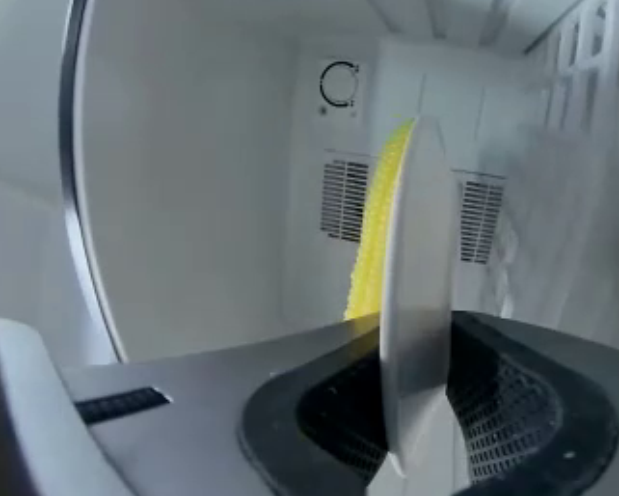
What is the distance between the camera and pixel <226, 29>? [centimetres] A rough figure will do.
17
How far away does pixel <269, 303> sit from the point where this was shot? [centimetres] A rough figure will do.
33
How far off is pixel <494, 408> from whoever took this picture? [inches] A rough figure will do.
3
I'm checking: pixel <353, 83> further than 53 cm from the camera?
no
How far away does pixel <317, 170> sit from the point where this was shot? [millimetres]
297
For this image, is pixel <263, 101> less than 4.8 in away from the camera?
no
